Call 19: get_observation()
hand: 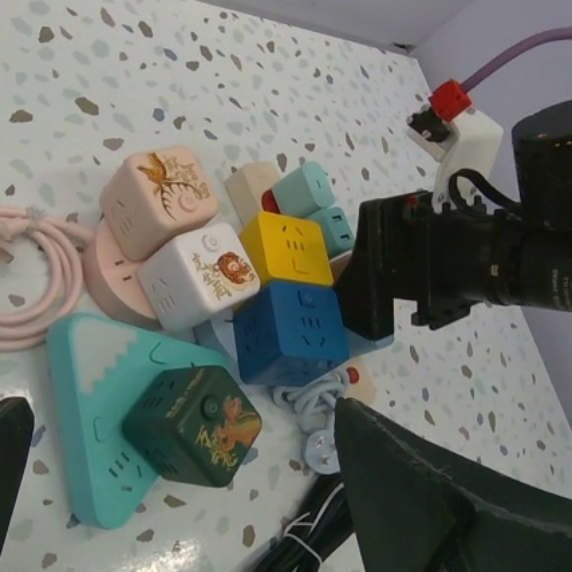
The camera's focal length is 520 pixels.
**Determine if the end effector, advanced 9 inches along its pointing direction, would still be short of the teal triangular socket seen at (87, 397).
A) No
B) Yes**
A

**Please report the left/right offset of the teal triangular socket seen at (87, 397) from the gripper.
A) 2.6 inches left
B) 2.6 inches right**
A

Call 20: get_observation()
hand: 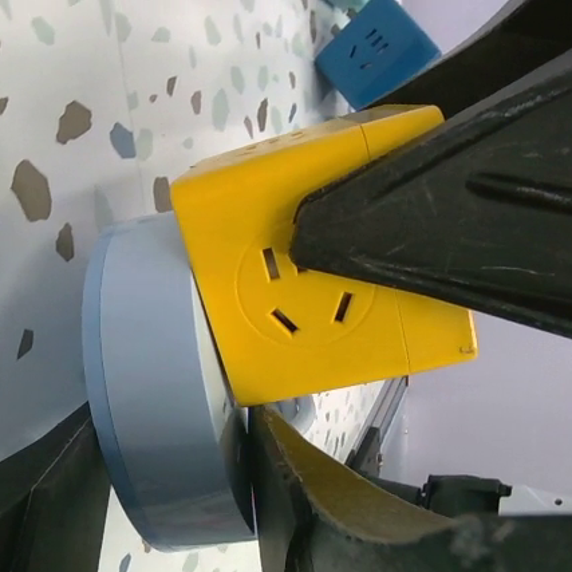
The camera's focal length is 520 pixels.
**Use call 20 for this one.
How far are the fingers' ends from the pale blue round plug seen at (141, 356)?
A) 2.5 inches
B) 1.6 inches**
B

